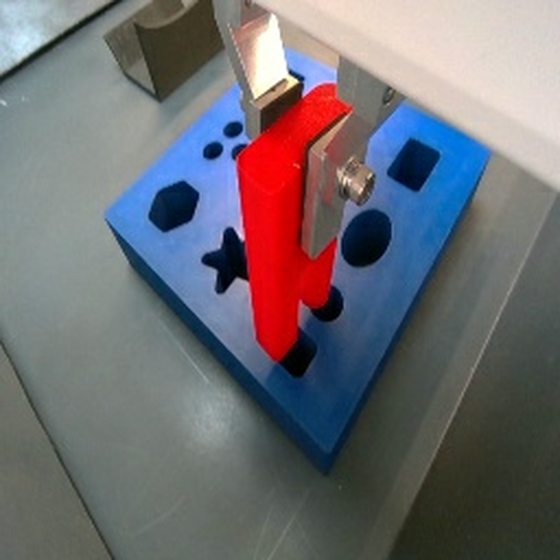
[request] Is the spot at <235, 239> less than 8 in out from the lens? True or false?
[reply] false
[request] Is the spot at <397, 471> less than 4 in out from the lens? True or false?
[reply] false
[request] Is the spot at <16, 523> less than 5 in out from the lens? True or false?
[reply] false
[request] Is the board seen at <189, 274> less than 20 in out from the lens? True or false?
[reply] true
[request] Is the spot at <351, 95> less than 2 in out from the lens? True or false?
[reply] false
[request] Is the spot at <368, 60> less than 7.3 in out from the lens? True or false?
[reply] true
